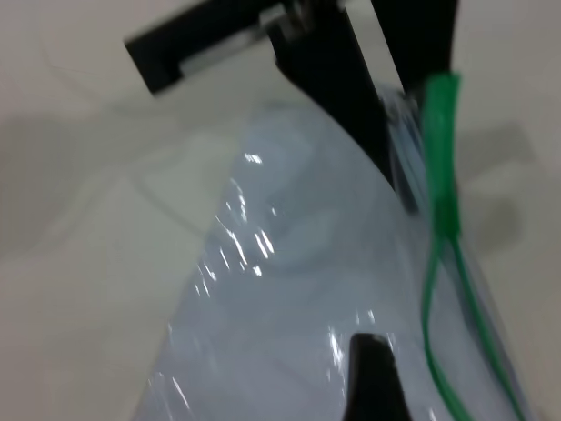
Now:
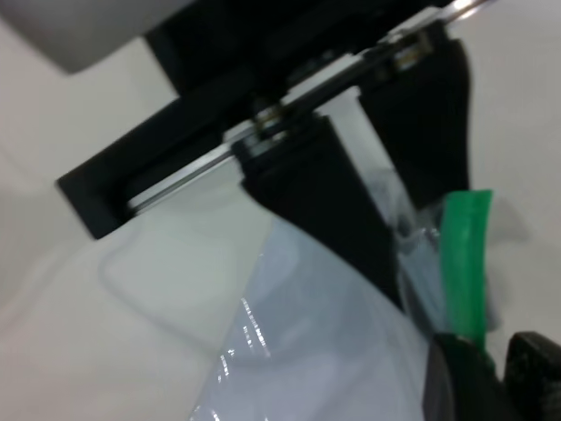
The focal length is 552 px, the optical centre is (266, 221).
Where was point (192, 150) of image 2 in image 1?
moved
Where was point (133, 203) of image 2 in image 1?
moved
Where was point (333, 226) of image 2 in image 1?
moved
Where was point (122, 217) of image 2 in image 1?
moved
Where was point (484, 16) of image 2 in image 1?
out of view
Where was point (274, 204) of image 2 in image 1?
moved
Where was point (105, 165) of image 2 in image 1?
moved
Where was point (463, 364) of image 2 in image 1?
on the gripper
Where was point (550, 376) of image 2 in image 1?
on the gripper
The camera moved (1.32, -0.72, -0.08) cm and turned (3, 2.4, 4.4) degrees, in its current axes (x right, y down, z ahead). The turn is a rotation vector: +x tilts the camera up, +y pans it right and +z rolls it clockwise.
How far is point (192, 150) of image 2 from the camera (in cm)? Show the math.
In image 1: it moved, so can't triangulate
Depth: about 15.4 cm
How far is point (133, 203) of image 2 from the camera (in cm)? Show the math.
In image 1: it moved, so can't triangulate
Depth: about 16.1 cm
